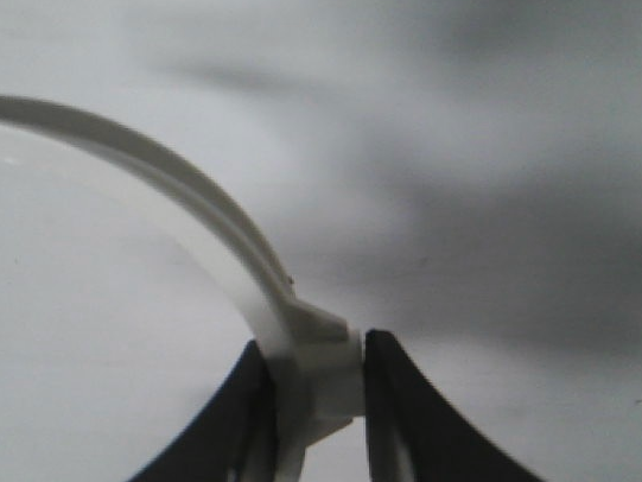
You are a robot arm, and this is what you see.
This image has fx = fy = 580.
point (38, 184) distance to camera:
19.6 cm.
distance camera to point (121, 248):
20.2 cm.
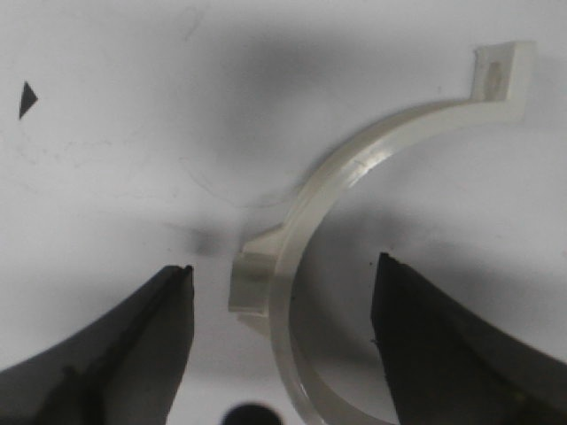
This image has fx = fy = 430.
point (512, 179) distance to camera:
14.2 cm.
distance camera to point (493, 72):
13.3 cm.
